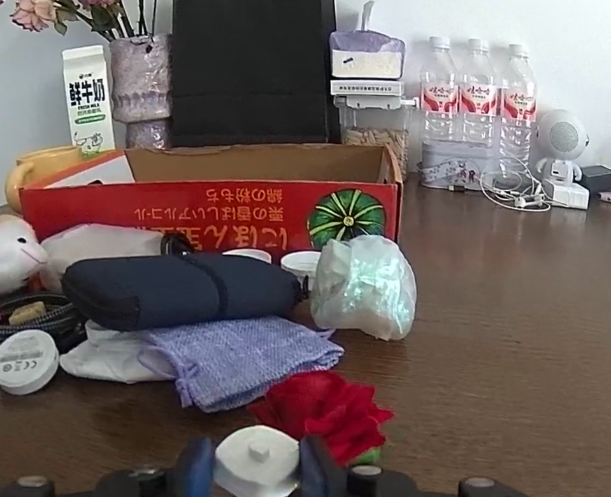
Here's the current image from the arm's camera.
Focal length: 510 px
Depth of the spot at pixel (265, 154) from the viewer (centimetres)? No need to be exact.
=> 60 cm
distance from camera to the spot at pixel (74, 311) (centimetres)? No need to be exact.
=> 30 cm
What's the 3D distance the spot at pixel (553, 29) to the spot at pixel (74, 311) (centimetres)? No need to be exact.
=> 80 cm
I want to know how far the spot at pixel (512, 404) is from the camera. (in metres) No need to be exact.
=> 0.24 m
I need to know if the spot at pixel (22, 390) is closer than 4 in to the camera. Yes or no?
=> no
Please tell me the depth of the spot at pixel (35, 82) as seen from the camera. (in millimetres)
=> 972 mm
